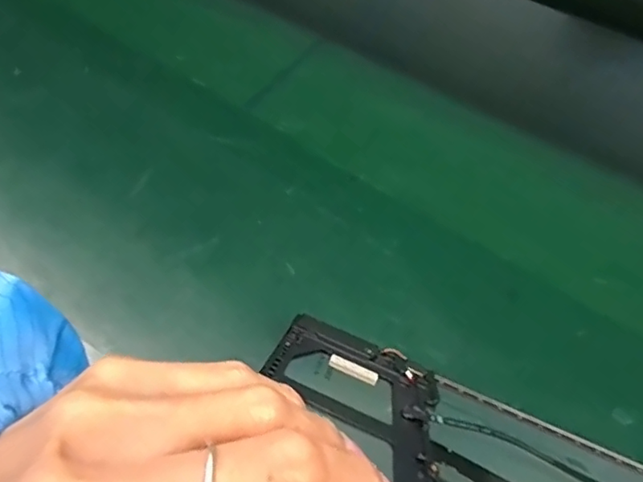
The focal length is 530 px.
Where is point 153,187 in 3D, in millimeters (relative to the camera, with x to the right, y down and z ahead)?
(-101, -33, 309)

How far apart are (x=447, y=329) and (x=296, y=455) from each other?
197mm

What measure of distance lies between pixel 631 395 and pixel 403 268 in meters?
0.124

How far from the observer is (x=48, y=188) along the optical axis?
11.92 inches

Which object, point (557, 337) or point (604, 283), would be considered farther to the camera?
point (604, 283)

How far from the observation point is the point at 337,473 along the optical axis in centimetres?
11.3

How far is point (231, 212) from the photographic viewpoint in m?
0.313

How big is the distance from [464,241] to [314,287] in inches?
3.71

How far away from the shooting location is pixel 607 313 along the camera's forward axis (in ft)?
1.018

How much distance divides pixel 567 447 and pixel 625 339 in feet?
0.281

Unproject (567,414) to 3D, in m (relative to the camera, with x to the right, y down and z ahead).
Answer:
(0.116, 0.081, 0.274)

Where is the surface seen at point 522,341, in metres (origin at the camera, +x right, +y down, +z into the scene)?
(0.102, 0.050, 0.290)

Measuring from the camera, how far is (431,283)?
0.993 ft

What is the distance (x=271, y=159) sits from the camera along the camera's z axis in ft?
1.136

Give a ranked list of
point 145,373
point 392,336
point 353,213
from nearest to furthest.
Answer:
point 145,373
point 392,336
point 353,213

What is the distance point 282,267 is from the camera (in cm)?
30.2

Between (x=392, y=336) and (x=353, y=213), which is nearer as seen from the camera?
(x=392, y=336)

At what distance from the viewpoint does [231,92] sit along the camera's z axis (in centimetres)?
38.7

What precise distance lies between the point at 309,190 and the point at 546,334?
154mm

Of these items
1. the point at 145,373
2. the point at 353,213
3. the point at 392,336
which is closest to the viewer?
the point at 145,373

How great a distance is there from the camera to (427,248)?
0.315 meters

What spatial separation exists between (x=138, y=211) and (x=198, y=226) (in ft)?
0.122

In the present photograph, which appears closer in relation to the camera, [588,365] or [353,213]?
[588,365]
